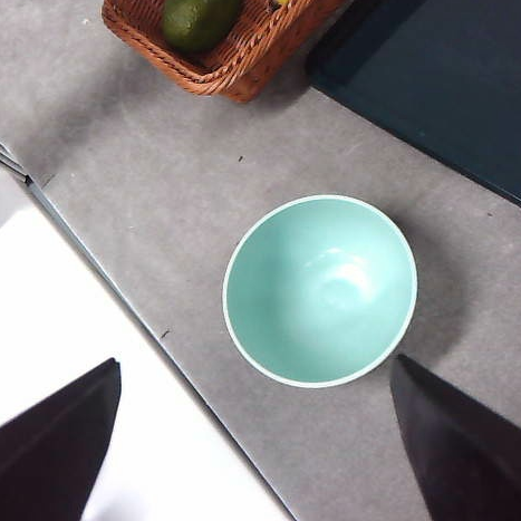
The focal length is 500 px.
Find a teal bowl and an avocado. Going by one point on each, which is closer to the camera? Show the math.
Teal bowl: at (321, 290), depth ≈ 35.7 cm
Avocado: at (200, 12), depth ≈ 44.7 cm
Depths: 35.7 < 44.7
Closer to the camera: teal bowl
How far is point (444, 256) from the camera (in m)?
0.337
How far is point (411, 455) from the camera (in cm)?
11.1
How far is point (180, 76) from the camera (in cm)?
39.9
